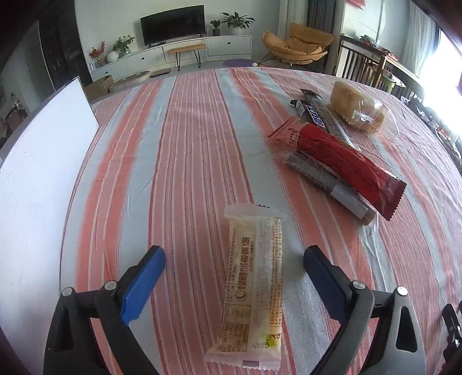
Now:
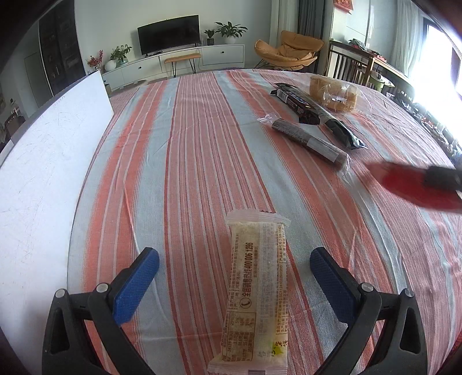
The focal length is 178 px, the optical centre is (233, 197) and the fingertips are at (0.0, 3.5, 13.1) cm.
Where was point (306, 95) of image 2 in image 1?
[326, 108]
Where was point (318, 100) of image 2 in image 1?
[341, 116]
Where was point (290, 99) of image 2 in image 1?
[306, 114]
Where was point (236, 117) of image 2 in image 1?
[238, 142]
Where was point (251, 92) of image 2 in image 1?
[259, 101]
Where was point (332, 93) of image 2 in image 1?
[363, 112]
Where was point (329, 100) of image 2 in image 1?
[358, 120]
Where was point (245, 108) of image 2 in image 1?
[251, 126]
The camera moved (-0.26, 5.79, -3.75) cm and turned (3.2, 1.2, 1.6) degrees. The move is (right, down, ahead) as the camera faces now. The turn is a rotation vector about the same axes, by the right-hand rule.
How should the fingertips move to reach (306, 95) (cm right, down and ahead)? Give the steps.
Same point in image 1: (326, 108)
Lens distortion: too large to triangulate
Depth ≈ 24.6 cm
Right of the camera ≈ 12.3 cm
Down from the camera ≈ -17.3 cm
From the fingertips = (right, down, depth) - fingertips = (12.3, -17.3, 24.6) - (0.0, 3.5, 13.1) = (12.3, -20.8, 11.5) cm
Would closing now pinch that exact spot? no
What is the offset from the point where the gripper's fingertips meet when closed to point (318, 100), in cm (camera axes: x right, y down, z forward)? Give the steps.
Same point in image 1: (341, 116)
Lens distortion: too large to triangulate
Depth ≈ 23.6 cm
Right of the camera ≈ 14.0 cm
Down from the camera ≈ -15.9 cm
From the fingertips = (right, down, depth) - fingertips = (14.0, -15.9, 23.6) - (0.0, 3.5, 13.1) = (14.0, -19.4, 10.5) cm
Would closing now pinch that exact spot? no
